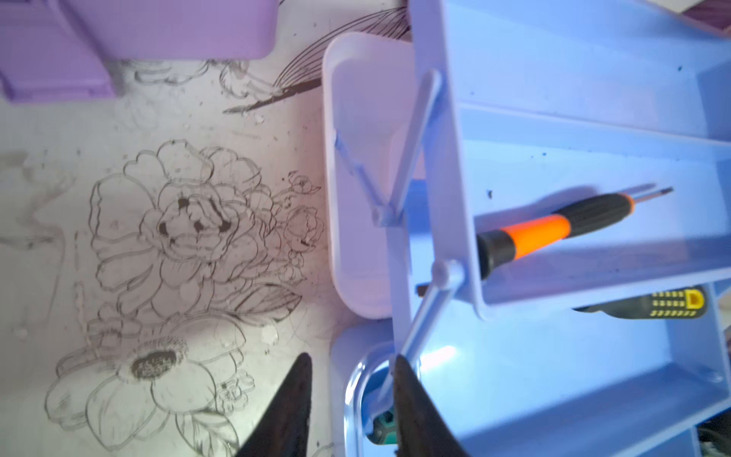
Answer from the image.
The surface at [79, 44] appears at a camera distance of 5.1 inches.
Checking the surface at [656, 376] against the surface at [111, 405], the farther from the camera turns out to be the surface at [656, 376].
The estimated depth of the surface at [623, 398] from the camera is 6.2 inches.
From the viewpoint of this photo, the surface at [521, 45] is 4.5 inches away.
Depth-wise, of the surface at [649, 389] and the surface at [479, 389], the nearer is the surface at [479, 389].
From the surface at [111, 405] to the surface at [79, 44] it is 7.2 inches.
